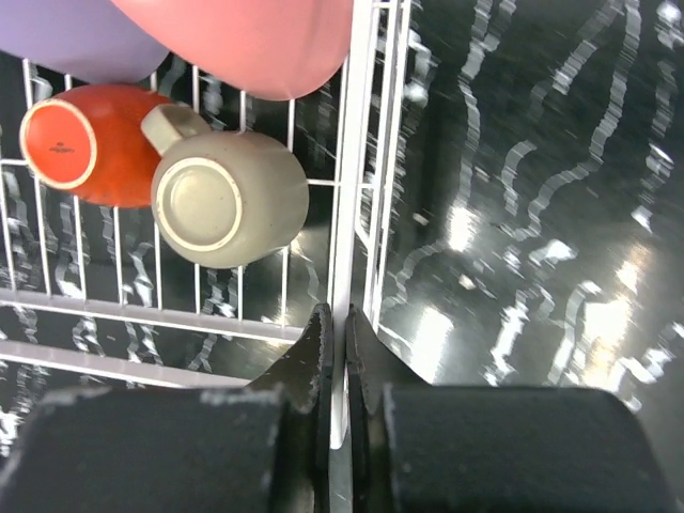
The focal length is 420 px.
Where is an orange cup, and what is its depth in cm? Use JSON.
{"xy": [87, 149], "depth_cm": 18.3}
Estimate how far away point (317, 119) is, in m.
0.257
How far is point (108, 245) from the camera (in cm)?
30.5
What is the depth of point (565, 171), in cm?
23.7
